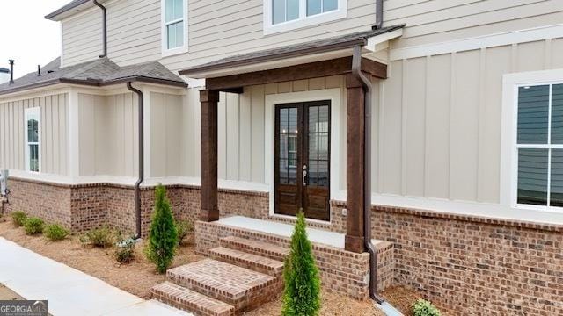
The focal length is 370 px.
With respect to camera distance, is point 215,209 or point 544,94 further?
point 215,209

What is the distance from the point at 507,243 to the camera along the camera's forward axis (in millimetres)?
4699

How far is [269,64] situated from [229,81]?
119 centimetres

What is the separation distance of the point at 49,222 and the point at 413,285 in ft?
28.1

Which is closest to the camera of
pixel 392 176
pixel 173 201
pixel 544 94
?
pixel 544 94

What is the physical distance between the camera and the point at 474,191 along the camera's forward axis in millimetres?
4965

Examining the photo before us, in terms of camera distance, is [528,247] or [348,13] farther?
[348,13]

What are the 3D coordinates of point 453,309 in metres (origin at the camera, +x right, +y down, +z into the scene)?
(2.34, 2.07, 5.09)

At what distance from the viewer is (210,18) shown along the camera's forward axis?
325 inches

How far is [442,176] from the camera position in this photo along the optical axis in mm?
5203

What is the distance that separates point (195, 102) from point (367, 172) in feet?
16.1

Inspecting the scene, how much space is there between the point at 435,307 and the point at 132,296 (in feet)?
13.8

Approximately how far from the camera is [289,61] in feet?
18.2

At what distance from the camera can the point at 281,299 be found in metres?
5.04

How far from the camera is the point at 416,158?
17.9 ft

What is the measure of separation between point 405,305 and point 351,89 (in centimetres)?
303

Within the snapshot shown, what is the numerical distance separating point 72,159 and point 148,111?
209 cm

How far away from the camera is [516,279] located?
4656mm

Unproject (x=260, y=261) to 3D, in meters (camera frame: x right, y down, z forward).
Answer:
(-0.31, 1.53, 5.52)

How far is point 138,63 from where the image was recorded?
32.3ft

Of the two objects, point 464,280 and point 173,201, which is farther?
point 173,201

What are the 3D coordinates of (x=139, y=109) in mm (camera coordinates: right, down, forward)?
(-3165, -1088, 8312)

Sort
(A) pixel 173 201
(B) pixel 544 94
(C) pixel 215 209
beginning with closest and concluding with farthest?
(B) pixel 544 94
(C) pixel 215 209
(A) pixel 173 201
